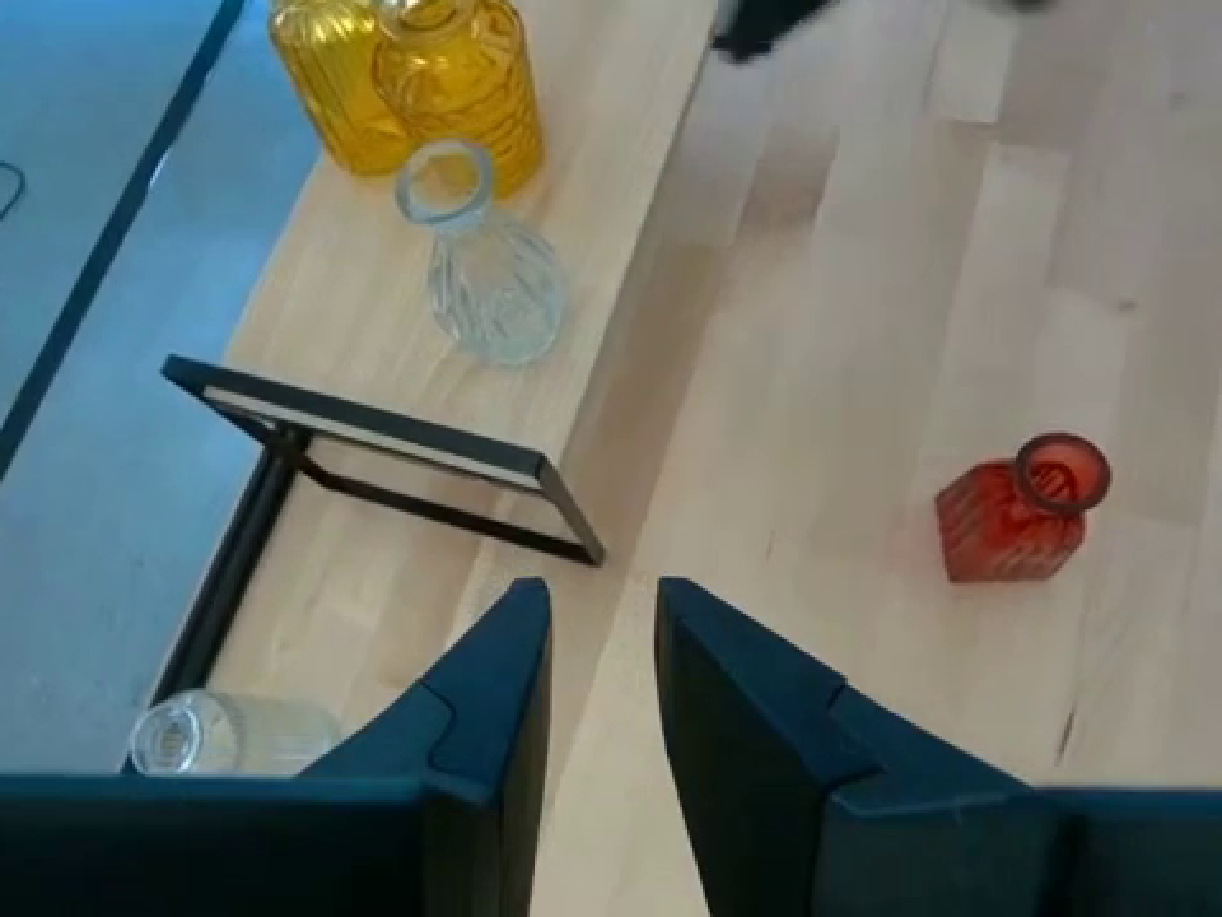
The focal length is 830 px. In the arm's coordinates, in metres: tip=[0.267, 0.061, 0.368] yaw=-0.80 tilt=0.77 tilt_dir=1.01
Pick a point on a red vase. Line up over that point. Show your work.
Red vase: pixel (1014, 505)
Going straight down, the gripper lands at: (697, 758)
Offset right in the image ≈ 0.157 m
Offset up in the image ≈ 0.106 m
Image right, in the arm's axes = (cos(yaw), sin(yaw)) = (cos(-0.80), sin(-0.80)) = (0.697, -0.717)
Image up, in the arm's axes = (-sin(yaw), cos(yaw)) = (0.717, 0.697)
Move = offset right × image right + offset up × image up = 0.157 × (0.697, -0.717) + 0.106 × (0.717, 0.697) = (0.185, -0.039) m
Goal = tip + move = (0.267, 0.061) + (0.185, -0.039) = (0.452, 0.022) m
Length of the move = √(0.185² + (-0.039)²) = 0.189 m
Already lined up (within 0.02 m)? 0.189 ≥ 0.02, so no
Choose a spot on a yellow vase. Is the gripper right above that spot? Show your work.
Yellow vase: pixel (449, 62)
Going straight down, the gripper lands at: (697, 758)
Offset right in the image ≈ -0.078 m
Offset up in the image ≈ 0.279 m
Image right, in the arm's axes = (cos(yaw), sin(yaw)) = (cos(-0.80), sin(-0.80)) = (0.697, -0.717)
Image up, in the arm's axes = (-sin(yaw), cos(yaw)) = (0.717, 0.697)
Move = offset right × image right + offset up × image up = -0.078 × (0.697, -0.717) + 0.279 × (0.717, 0.697) = (0.146, 0.250) m
Goal = tip + move = (0.267, 0.061) + (0.146, 0.250) = (0.413, 0.311) m
Length of the move = √(0.146² + 0.250²) = 0.290 m
Lined up (within 0.02 m)? 0.290 ≥ 0.02, so no
